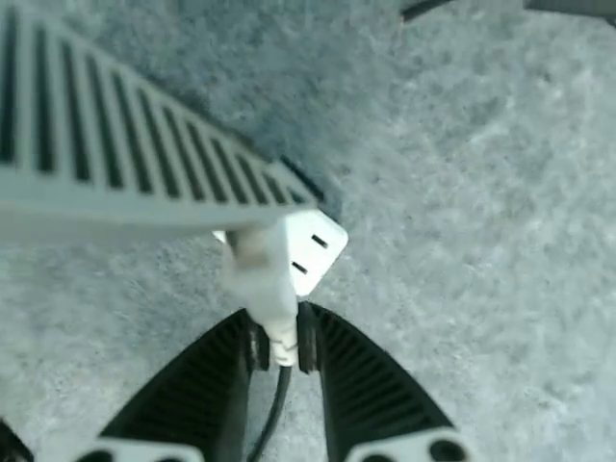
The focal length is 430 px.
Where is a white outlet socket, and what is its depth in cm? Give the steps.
Pixel: (310, 252)
Endpoints: (314, 210), (322, 278)
Apparent size = sqrt((322 - 314)^2 + (278 - 210)^2) = 68 px
Real size: about 2.8 cm
Distance = focal length * real size / apparent size = 430 * 2.8 / 68 = 17.7 cm
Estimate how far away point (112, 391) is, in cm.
18.5
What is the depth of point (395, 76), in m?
0.17
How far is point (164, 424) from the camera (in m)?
0.08
